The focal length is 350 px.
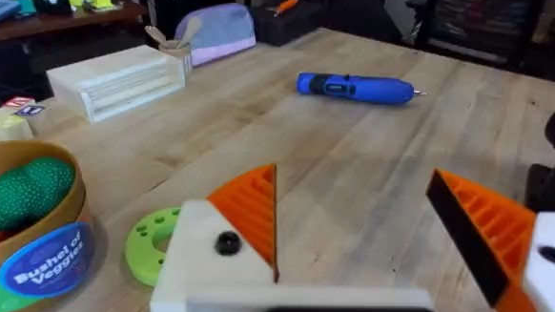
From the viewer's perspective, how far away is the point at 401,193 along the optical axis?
44.1 centimetres

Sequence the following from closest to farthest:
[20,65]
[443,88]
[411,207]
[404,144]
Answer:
[411,207], [404,144], [443,88], [20,65]

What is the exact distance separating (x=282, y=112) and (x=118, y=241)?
0.34m

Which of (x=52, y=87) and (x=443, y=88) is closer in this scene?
(x=52, y=87)

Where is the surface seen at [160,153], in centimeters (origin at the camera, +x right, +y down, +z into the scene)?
(-16.3, -0.4, 48.2)

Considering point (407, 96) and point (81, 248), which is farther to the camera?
point (407, 96)

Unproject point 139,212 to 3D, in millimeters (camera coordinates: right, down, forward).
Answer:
(-156, 64, 388)

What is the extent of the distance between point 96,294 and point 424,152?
454 millimetres

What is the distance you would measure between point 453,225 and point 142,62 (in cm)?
59.5

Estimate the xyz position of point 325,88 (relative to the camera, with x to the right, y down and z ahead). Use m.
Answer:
(0.087, -0.122, 0.632)

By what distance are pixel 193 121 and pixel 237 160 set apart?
0.13m

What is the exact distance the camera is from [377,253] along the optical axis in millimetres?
361

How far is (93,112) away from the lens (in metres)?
0.54

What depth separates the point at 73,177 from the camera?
11.28 inches

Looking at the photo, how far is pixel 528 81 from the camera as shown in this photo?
760 millimetres

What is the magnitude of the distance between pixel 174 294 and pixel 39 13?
66.36 inches

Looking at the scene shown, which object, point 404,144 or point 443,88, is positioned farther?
point 443,88

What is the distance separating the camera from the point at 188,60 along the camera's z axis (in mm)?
690

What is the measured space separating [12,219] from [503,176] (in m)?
0.56

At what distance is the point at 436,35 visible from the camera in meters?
1.59

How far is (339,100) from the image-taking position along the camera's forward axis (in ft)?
2.11

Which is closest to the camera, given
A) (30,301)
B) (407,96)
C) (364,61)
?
(30,301)

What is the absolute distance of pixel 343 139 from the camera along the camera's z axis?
53.4cm
